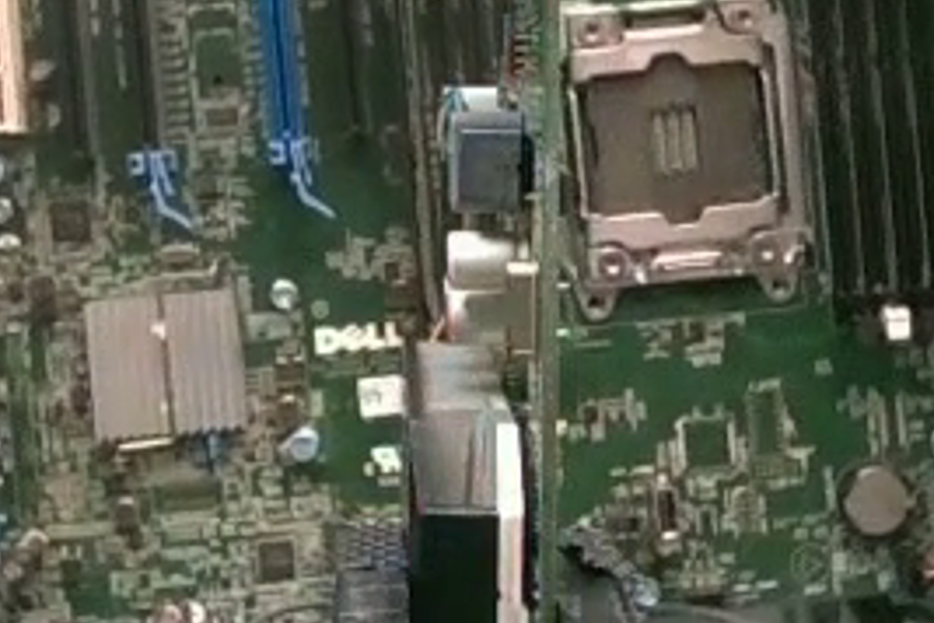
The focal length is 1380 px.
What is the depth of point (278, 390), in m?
0.41
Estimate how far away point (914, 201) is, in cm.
41.6
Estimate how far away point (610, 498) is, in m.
0.41
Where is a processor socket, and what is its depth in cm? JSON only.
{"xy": [680, 89], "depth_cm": 41.5}
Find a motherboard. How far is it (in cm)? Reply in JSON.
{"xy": [292, 110], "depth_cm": 40.5}
